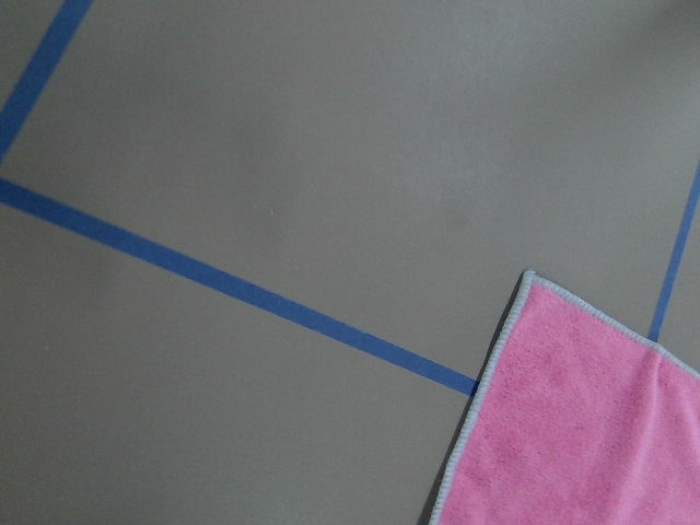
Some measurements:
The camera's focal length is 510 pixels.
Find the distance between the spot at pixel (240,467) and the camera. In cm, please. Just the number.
25.1
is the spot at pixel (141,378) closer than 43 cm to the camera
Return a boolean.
true
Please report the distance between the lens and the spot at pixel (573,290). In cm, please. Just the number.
32.9
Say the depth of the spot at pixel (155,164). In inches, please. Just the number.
9.2
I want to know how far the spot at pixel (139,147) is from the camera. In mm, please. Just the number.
231
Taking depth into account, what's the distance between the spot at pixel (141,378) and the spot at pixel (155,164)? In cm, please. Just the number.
9.9
